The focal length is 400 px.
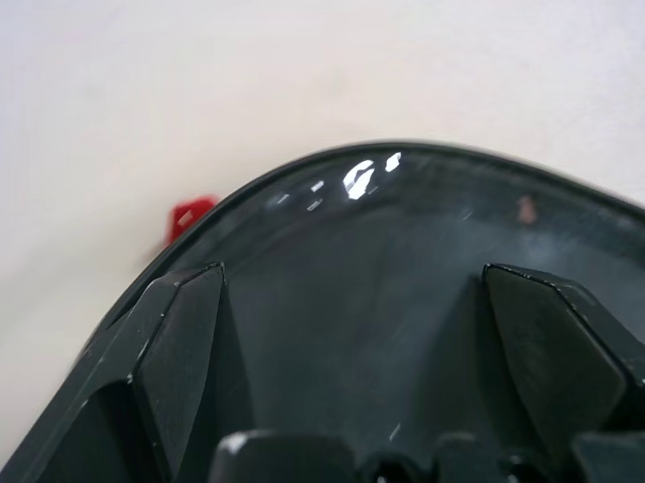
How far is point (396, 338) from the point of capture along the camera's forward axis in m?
0.10

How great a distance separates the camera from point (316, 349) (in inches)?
3.87

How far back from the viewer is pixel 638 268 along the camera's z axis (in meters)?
0.11

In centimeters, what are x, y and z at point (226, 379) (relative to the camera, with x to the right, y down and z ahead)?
(-2.2, 3.1, 9.1)

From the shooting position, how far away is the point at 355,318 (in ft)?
0.34

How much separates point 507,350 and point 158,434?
0.07m

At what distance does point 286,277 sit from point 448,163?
2.26 inches

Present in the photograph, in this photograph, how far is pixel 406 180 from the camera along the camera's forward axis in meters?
0.12

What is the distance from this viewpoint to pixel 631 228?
4.23 inches

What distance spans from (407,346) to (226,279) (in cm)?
4.9

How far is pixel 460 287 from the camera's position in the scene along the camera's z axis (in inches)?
4.10

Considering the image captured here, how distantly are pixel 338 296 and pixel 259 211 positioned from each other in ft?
0.11

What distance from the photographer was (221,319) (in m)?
0.10

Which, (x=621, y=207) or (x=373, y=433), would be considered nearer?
(x=373, y=433)

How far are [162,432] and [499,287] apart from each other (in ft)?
0.26

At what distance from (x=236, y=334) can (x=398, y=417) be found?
0.04 metres

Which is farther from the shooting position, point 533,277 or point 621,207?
point 621,207

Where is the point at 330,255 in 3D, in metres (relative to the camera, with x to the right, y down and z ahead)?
(0.002, 0.003, 0.110)

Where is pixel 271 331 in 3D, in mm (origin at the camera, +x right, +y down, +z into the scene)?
(-13, 22, 100)

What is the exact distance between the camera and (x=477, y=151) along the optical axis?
124 millimetres

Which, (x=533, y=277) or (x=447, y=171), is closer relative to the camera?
(x=533, y=277)
